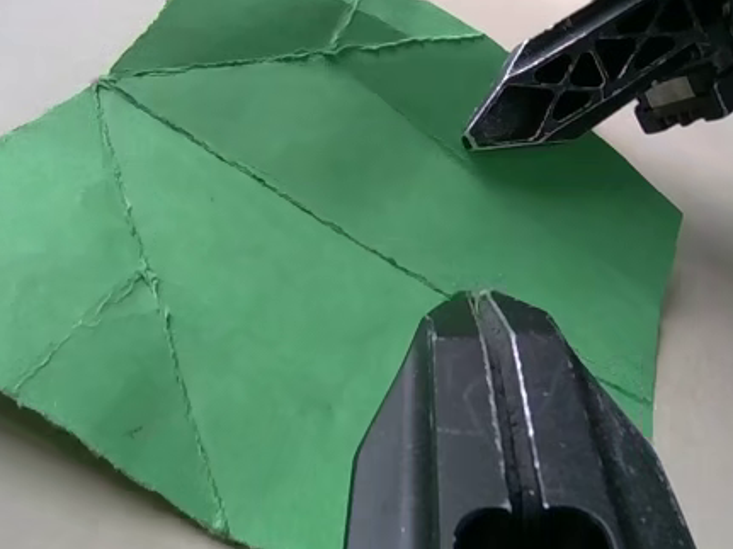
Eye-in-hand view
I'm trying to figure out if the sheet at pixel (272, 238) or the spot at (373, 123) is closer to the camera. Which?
Looks like the sheet at pixel (272, 238).
